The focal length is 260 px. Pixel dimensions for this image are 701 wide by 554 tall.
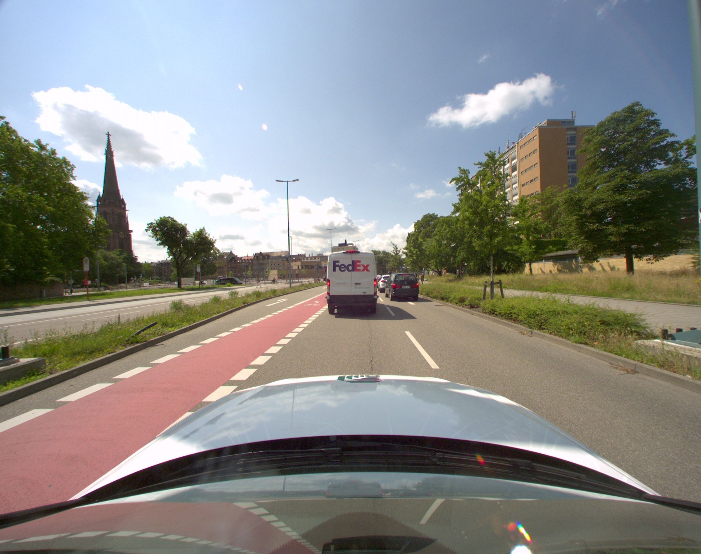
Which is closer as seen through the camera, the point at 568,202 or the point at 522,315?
the point at 522,315

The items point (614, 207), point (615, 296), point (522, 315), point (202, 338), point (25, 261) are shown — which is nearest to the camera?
point (202, 338)

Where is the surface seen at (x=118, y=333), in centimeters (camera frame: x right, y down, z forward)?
(-576, 139, 638)

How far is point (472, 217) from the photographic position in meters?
10.6

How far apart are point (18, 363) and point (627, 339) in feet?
32.2

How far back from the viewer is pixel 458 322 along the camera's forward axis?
27.8 feet

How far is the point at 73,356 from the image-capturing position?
480 centimetres

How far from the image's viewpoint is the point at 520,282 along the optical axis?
19403 millimetres

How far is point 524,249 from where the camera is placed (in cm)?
2637

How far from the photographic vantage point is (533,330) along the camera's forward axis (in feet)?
21.5

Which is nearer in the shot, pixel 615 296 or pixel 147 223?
pixel 615 296

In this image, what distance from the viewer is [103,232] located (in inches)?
1624

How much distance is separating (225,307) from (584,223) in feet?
77.1

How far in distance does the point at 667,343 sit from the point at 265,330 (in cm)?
836

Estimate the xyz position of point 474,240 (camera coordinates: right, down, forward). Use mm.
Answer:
(4669, -1350, 10291)

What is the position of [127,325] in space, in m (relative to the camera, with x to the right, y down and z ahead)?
(-5.99, 1.30, 6.91)

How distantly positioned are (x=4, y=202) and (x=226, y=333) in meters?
32.6

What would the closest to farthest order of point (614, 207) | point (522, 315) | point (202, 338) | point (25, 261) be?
1. point (202, 338)
2. point (522, 315)
3. point (614, 207)
4. point (25, 261)

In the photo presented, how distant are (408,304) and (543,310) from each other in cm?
778

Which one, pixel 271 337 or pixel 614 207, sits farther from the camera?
pixel 614 207

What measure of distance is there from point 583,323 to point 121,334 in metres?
10.7

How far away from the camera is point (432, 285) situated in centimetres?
1762

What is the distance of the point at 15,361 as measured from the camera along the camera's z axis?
12.6 feet
